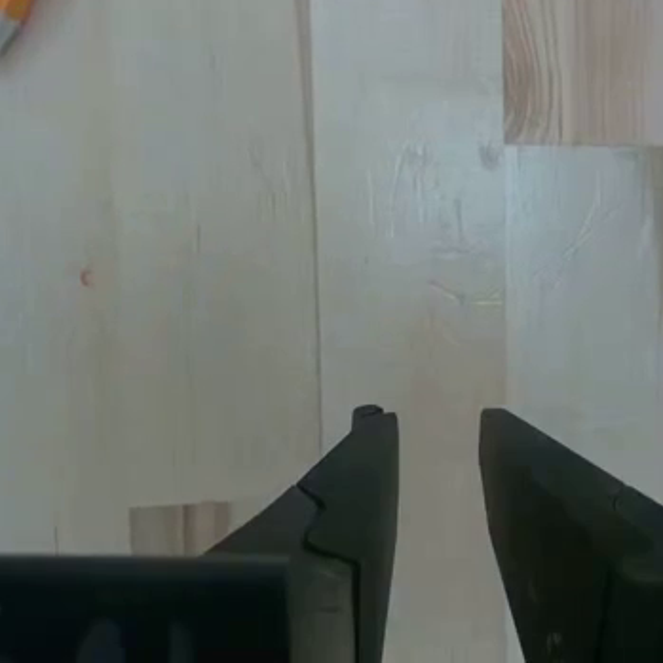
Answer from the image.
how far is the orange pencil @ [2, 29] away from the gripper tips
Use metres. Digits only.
0.120
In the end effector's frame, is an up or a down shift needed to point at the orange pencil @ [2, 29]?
up
